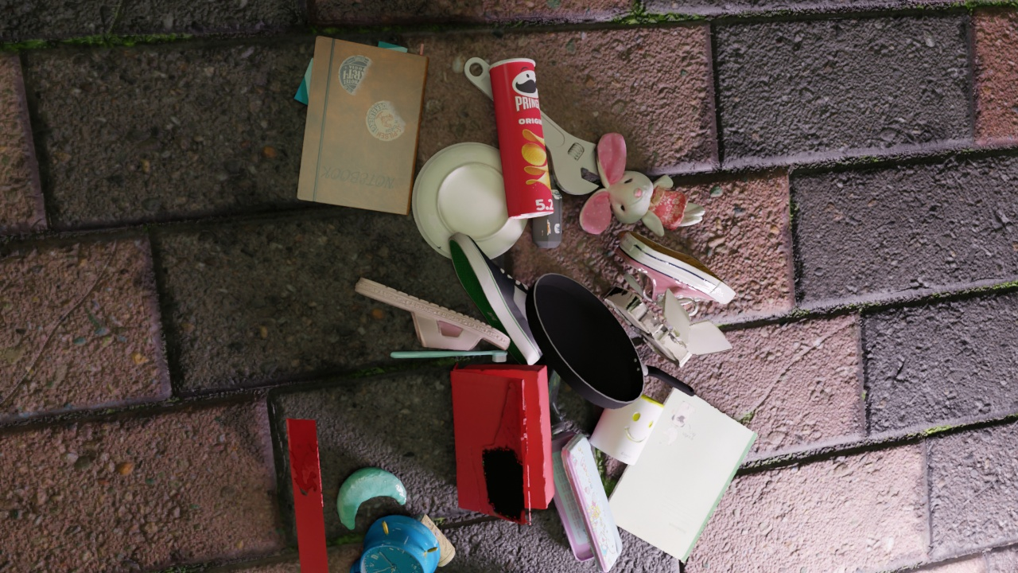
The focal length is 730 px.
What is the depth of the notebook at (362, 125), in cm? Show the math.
Edges: (369, 44), (348, 207)
Actual size across the view ≈ 23.9 cm
Size in the image = √((369 − 348)² + (207 − 44)²) = 164 px
Depth = focal length × actual size ÷ size in the image = 730 × 23.9 ÷ 164 = 106.4 cm
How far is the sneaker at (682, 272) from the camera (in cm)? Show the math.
Edges: (614, 244), (734, 298)
Actual size across the view ≈ 20.5 cm
Size in the image = √((734 − 614)² + (298 − 244)²) = 132 px
Depth = focal length × actual size ÷ size in the image = 730 × 20.5 ÷ 132 = 113.4 cm
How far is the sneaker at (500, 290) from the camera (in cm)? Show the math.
Edges: (456, 233), (541, 357)
Actual size across the view ≈ 22.6 cm
Size in the image = √((541 − 456)² + (357 − 233)²) = 150 px
Depth = focal length × actual size ÷ size in the image = 730 × 22.6 ÷ 150 = 110.0 cm
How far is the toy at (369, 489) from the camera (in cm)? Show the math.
Edges: (337, 513), (402, 482)
Actual size across the view ≈ 10.8 cm
Size in the image = √((402 − 337)² + (513 − 482)²) = 72 px
Depth = focal length × actual size ÷ size in the image = 730 × 10.8 ÷ 72 = 109.5 cm
